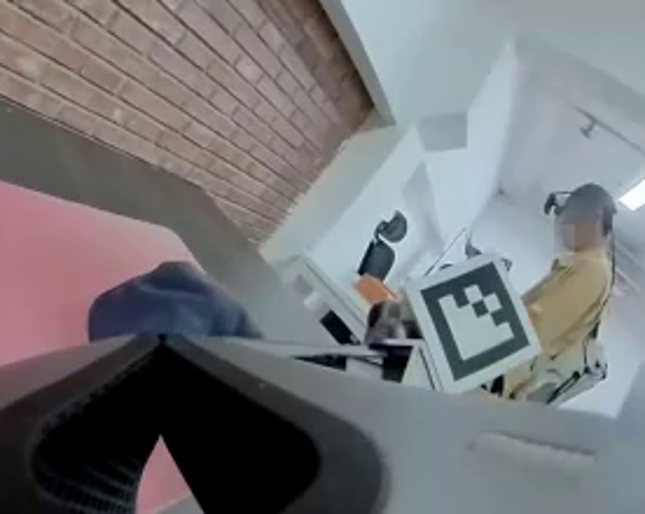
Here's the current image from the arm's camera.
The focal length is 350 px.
From this vantage point, how far off is the surface at 134,211? (Unit: centimeters) Digits only.
Answer: 57.0
Compared to the surface at 445,311, how much farther from the lens is the surface at 178,213? (Unit: centimeters) Digits only.
Answer: 54.2
Can you tell how far the surface at 368,384 is from the camera? (Unit: centimeters) Digits only.
Answer: 9.3
the camera and the surface at 433,96 less than 200 centimetres apart?
Answer: Yes
What depth would a depth sensor at the camera report for the surface at 400,181? (Unit: centimeters) Digits only.
Answer: 187.2
What's the distance from my viewpoint to the surface at 286,22? (Unit: centimeters) Digits only.
Answer: 88.5
